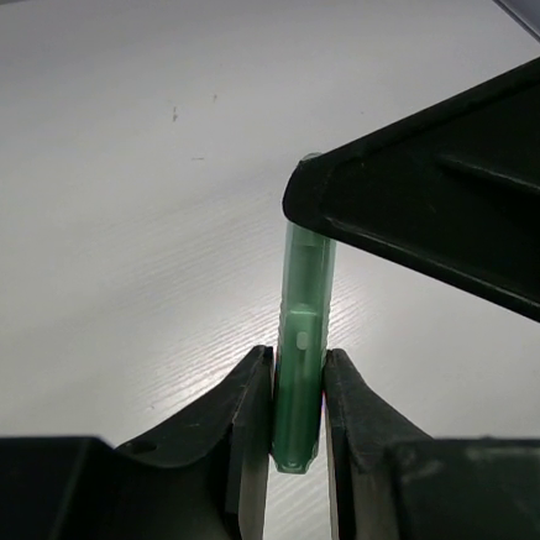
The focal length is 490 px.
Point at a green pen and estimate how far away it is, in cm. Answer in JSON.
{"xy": [309, 256], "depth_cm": 12.0}
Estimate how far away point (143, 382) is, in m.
0.31
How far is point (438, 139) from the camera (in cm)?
9.7
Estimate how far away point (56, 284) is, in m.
0.33
